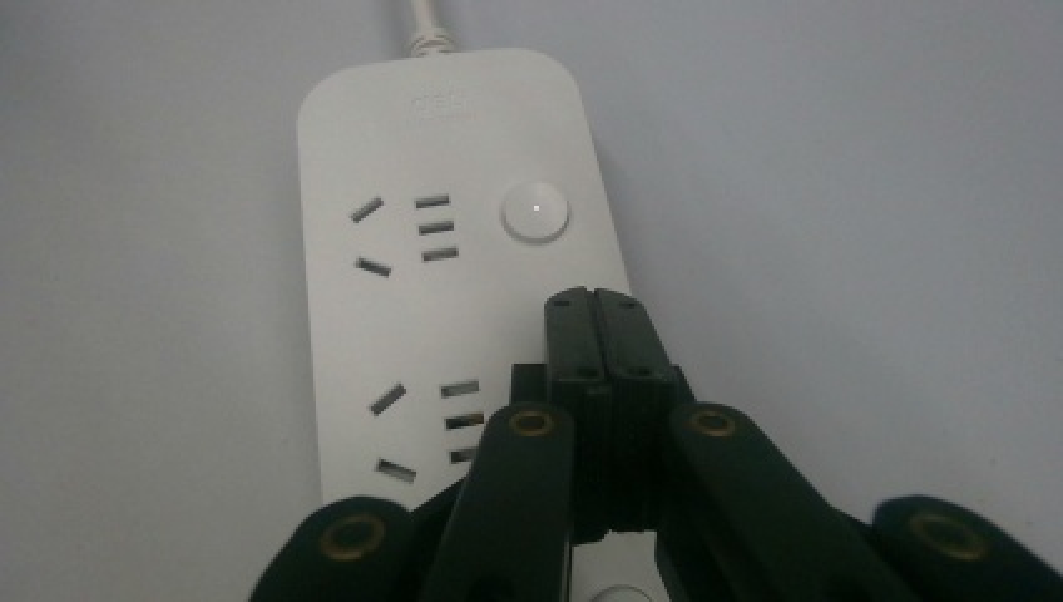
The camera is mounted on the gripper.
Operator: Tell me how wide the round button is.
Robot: 1.4cm
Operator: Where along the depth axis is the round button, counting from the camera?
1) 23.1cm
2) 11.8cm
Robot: 2
